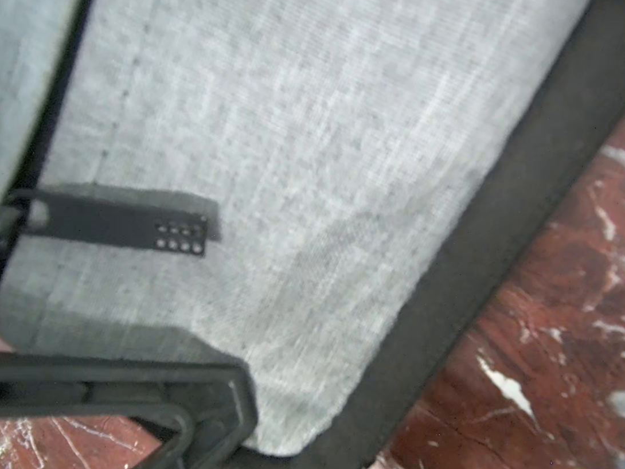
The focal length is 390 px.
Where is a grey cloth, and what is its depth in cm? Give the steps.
Position in the image: (311, 82)
Endpoints: (82, 47), (463, 207)
Apparent span = sqrt((463 - 82)**2 + (207 - 47)**2) = 413 px
True span ~ 8.1 cm
Distance from the camera = focal length * true span / apparent span = 390 * 8.1 / 413 = 7.6 cm
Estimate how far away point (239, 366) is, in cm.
8.7
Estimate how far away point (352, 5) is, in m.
0.071
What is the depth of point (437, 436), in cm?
10.1
